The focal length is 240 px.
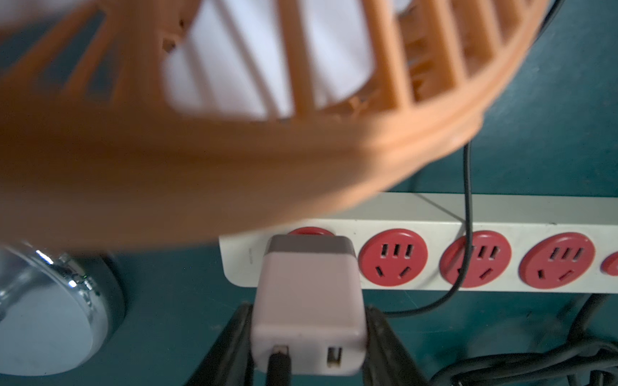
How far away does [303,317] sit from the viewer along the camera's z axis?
0.264 ft

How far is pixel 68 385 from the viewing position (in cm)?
23.5

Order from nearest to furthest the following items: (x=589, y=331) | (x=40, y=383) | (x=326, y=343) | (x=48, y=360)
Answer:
(x=326, y=343), (x=48, y=360), (x=589, y=331), (x=40, y=383)

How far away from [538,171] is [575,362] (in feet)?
0.478

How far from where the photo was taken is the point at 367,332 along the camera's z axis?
8.2 centimetres

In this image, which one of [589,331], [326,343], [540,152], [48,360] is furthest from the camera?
[589,331]

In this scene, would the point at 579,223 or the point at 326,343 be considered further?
the point at 579,223

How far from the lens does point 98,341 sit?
17.9 centimetres

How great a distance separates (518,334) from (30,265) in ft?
1.167

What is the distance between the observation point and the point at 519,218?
0.125 m

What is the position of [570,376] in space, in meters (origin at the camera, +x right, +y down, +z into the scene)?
(0.202, 0.133, 0.191)

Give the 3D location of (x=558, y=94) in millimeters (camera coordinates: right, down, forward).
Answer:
(128, -47, 121)

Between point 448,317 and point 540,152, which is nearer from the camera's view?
point 540,152

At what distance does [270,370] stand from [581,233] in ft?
0.535

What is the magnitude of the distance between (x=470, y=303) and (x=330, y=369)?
0.530 ft

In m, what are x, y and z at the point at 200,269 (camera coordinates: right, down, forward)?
(-0.076, 0.050, 0.172)

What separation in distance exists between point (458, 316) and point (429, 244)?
0.114 m

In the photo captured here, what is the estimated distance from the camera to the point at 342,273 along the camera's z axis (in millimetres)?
93

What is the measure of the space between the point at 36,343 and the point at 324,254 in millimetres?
225

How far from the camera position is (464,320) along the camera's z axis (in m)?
0.200

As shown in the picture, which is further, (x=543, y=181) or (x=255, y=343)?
(x=543, y=181)

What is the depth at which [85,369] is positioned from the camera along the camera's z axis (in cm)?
22.4

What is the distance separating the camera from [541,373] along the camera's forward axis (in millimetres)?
185
